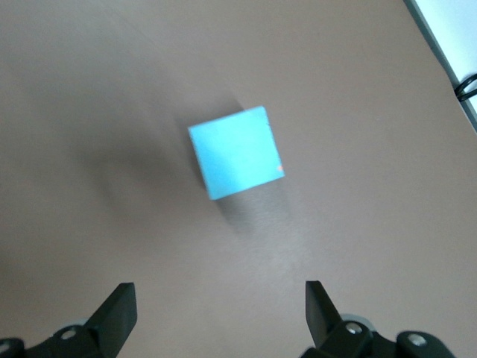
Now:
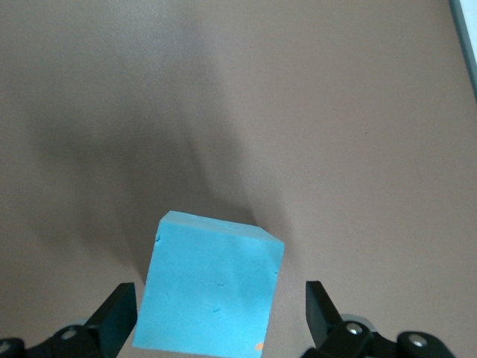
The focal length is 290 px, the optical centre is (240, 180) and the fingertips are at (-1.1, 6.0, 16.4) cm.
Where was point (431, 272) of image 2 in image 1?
[390, 122]
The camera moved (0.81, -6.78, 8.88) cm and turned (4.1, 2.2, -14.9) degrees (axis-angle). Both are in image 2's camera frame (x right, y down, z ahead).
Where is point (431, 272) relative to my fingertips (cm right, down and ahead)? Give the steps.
Match in image 1: (390, 122)
Lens distortion: small
Corrected for the turn = (390, 122) rotated by (-4.1, -2.2, 14.9) degrees = (382, 182)
Disparity in y = 182 - 272 = -90 px
Pixels from centre = 182 - 180 = 2 px
Depth = (focal length × move down - pixels from centre × move ahead) / disparity = (290 × (-6.78) - 2 × 8.88) / (-90) = (-1966.2 - 17.76) / (-90) = -1983.96 / (-90) = 22.0 cm
Right of the camera ≈ 14.7 cm
Down from the camera ≈ 7.2 cm
From the fingertips = (right, down, depth) - fingertips = (14.7, 7.2, 22.0) - (-1.1, 6.0, 16.4) = (15.8, 1.2, 5.6) cm
Between the fingers? no
